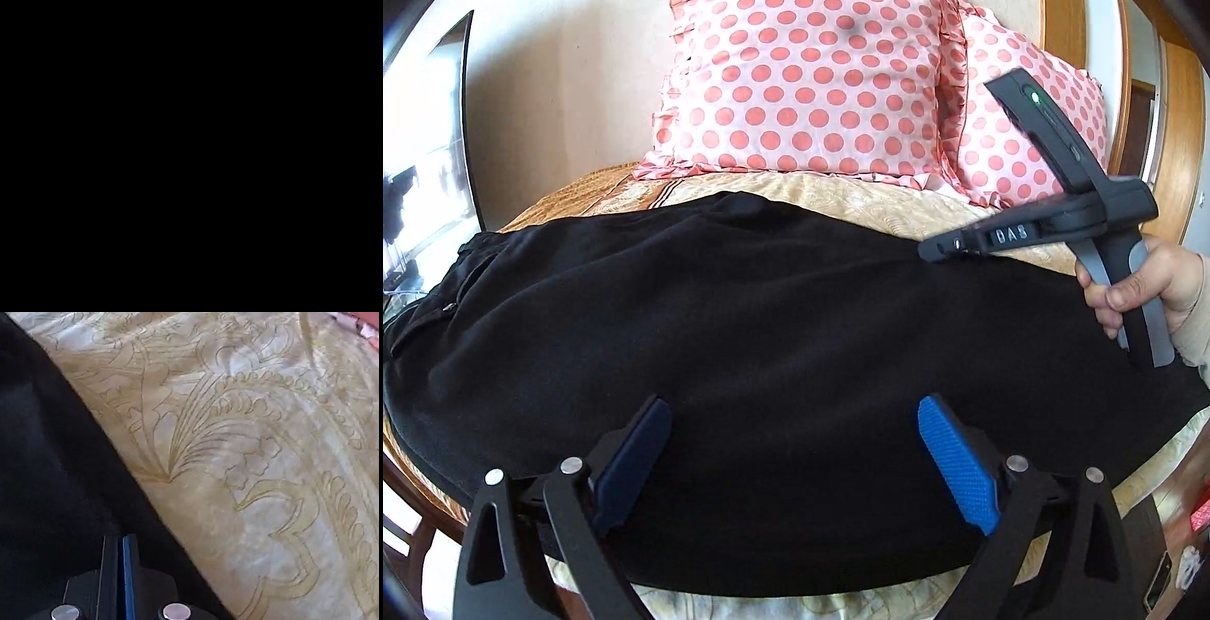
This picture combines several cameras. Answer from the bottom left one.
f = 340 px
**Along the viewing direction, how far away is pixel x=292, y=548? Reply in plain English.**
Roughly 139 millimetres from the viewpoint.

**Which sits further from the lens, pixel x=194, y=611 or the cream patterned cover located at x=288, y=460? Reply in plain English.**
The farther one is the cream patterned cover located at x=288, y=460.

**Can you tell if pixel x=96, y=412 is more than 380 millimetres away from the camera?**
Nope.

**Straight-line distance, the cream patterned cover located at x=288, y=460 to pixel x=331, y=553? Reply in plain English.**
Best guess: 50 millimetres.

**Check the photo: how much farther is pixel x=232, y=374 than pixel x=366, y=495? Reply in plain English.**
About 35 millimetres further away.

